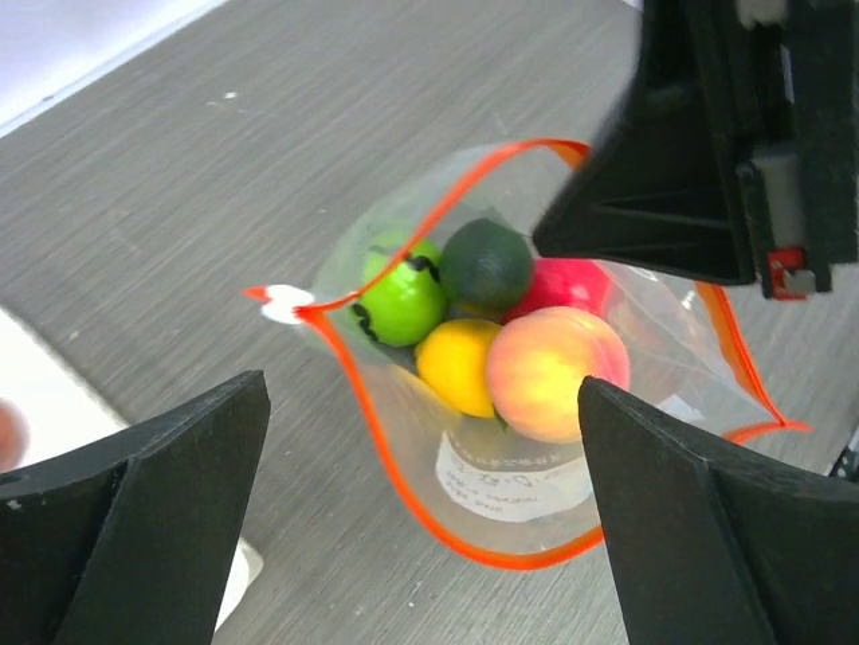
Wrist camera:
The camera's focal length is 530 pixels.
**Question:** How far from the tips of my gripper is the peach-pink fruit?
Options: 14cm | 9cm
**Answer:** 14cm

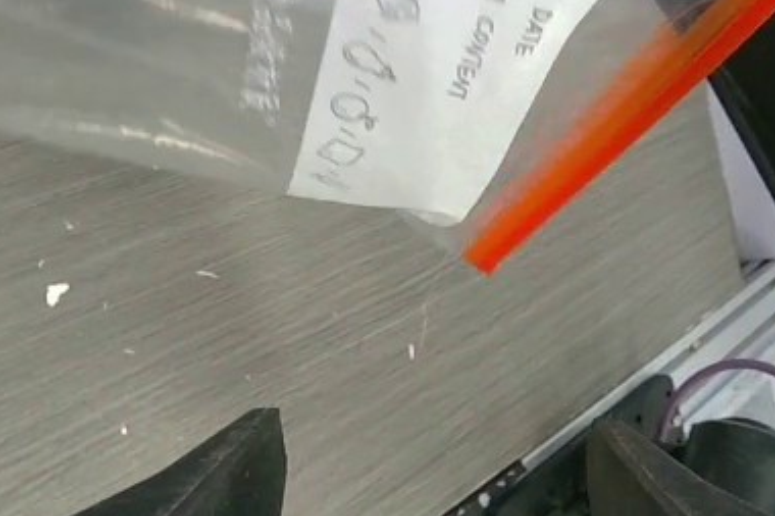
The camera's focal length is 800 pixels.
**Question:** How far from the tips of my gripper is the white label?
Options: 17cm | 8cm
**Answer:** 8cm

